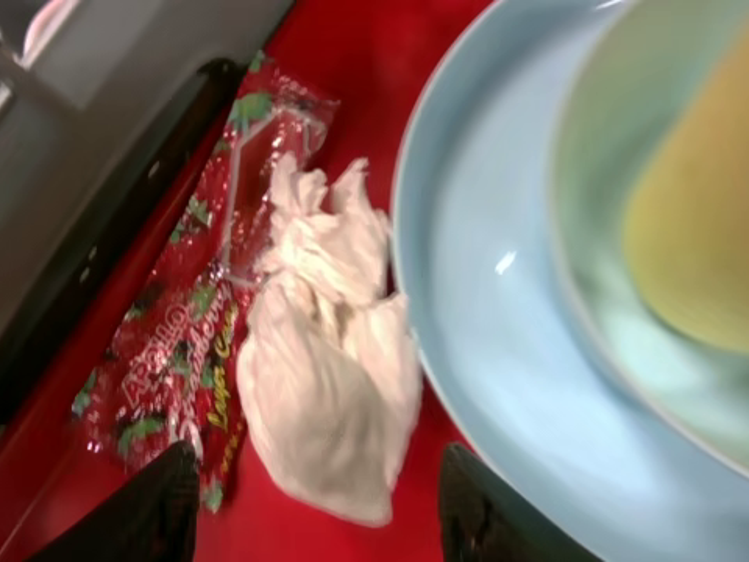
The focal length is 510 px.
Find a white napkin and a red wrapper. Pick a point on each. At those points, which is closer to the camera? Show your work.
White napkin: pixel (330, 381), depth ≈ 11.7 cm
Red wrapper: pixel (156, 398), depth ≈ 15.2 cm
Comparison: 11.7 < 15.2
Closer to the camera: white napkin
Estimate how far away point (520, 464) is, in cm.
13.0
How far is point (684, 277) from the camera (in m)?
0.11
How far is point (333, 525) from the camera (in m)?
0.14
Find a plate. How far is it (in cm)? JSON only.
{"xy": [649, 501], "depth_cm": 12.6}
